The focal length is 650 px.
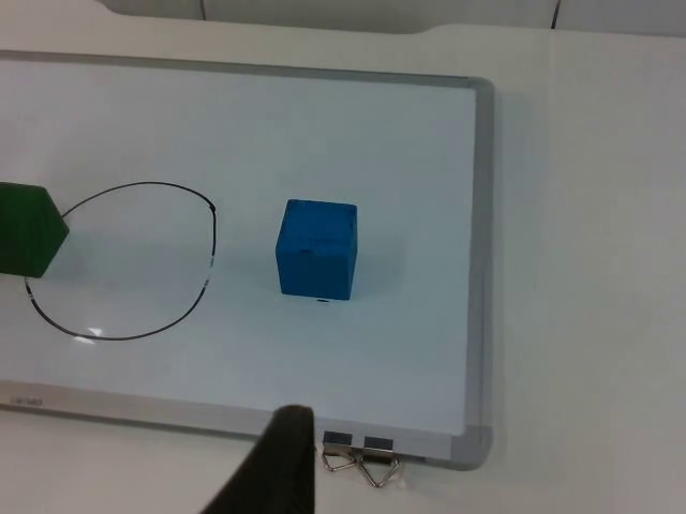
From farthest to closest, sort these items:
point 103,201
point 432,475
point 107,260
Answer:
point 103,201
point 107,260
point 432,475

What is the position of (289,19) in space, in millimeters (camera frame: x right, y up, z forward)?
(-58, 288, 740)

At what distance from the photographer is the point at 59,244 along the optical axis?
0.503 m

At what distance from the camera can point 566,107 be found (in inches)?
23.58

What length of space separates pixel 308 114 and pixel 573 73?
0.259 m

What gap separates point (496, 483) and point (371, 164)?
0.933ft

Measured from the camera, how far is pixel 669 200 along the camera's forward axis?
52.0 cm

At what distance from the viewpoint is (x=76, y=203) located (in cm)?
53.9

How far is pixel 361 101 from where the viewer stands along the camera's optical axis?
2.007ft

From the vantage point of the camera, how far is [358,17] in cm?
72.5

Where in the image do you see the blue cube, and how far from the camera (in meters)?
[316,250], 0.430 meters

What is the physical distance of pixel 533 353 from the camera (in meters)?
0.436

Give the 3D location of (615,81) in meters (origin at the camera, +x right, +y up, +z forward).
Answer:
(0.258, 0.183, 0.621)

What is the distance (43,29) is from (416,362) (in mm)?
576

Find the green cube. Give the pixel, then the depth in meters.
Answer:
(27, 229), 0.462 meters

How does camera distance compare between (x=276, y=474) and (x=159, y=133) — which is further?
(x=159, y=133)

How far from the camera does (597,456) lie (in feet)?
1.280

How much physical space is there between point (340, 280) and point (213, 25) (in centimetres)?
40.6

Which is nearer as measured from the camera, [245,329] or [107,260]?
[245,329]
